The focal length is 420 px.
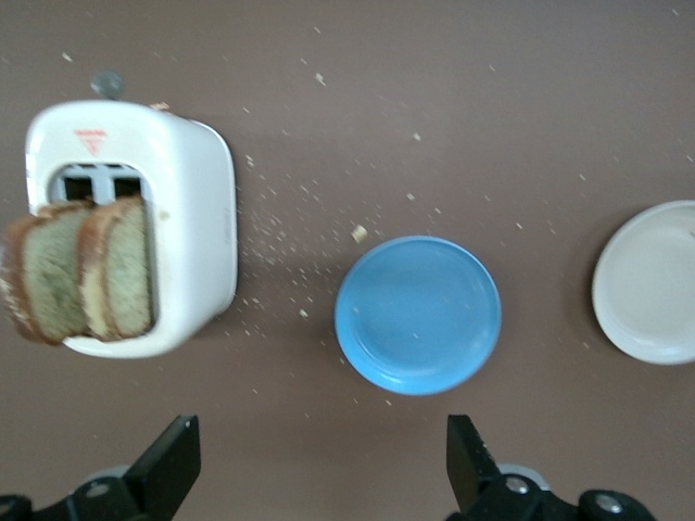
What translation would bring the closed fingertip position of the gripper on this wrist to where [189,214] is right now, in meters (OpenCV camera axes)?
(-0.130, -0.107, 0.201)

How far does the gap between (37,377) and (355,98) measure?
54.5 centimetres

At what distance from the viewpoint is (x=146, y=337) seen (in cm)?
36.9

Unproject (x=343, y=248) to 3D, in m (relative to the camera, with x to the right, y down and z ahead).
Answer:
(-0.009, -0.021, 0.516)

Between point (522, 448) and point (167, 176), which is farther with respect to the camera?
point (522, 448)

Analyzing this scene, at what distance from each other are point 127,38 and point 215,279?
29.7 cm

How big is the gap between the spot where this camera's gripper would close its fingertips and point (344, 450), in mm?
446

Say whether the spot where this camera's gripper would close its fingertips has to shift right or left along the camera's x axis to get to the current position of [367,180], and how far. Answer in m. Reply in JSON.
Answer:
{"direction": "right", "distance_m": 0.030}

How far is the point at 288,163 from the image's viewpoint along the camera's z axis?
49.7cm

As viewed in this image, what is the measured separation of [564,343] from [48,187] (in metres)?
0.581

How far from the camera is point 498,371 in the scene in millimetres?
544

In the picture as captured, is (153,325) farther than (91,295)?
Yes

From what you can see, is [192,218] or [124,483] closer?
[124,483]

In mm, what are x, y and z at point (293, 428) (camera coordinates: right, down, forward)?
(-77, 218, 562)

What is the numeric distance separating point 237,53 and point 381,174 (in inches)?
8.41

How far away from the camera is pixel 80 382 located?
1.814ft

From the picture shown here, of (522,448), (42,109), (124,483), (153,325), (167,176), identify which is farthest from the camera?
(522,448)

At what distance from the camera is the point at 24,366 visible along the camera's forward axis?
1.801ft

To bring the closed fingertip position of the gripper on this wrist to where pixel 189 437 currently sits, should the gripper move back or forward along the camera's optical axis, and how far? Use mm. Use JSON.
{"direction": "back", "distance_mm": 23}

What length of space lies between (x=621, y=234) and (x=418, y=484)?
41.5 centimetres

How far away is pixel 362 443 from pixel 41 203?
455 mm

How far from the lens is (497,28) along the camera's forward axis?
1.535 feet

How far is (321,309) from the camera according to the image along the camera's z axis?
1.742 ft

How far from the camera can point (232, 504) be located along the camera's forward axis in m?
0.586

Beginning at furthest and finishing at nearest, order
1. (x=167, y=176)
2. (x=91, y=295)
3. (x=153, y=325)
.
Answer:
1. (x=153, y=325)
2. (x=167, y=176)
3. (x=91, y=295)

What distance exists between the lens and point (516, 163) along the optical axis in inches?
19.48

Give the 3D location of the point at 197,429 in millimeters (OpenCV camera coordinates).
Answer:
(-58, 62, 158)
